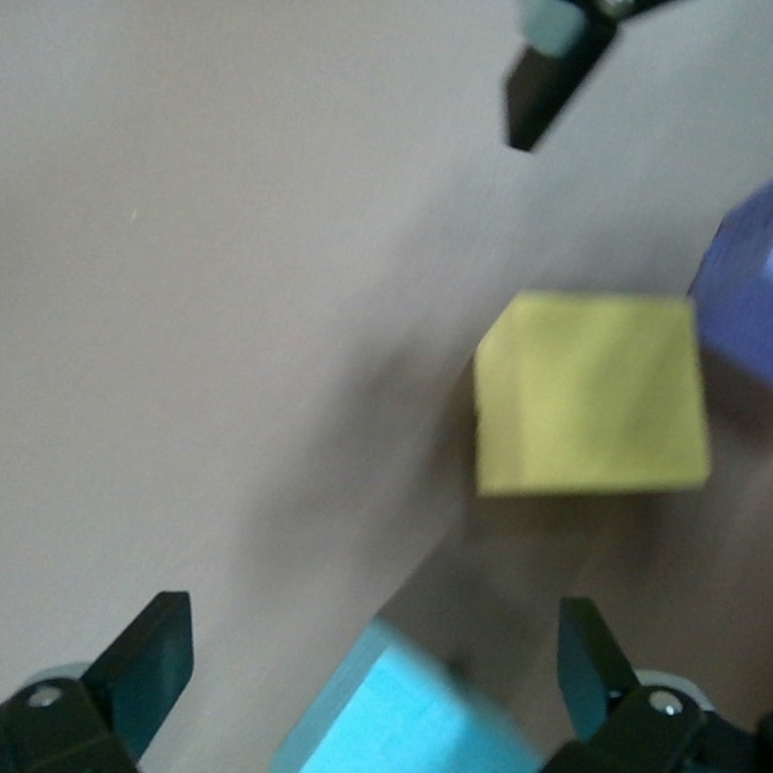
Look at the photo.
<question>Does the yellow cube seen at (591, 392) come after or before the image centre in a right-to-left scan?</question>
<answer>before</answer>
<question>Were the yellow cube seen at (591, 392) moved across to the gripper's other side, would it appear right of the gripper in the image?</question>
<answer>no</answer>
